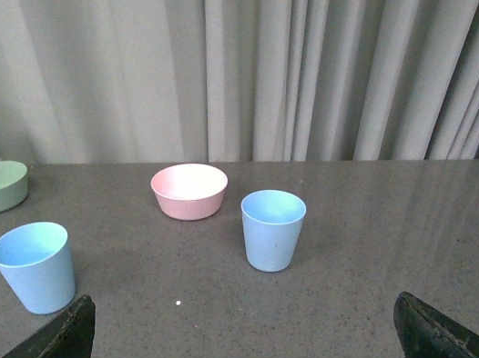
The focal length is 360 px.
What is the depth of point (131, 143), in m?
0.740
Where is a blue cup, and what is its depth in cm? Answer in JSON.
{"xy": [272, 213], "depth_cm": 47.7}
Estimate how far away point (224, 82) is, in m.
0.635
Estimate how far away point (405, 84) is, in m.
0.667
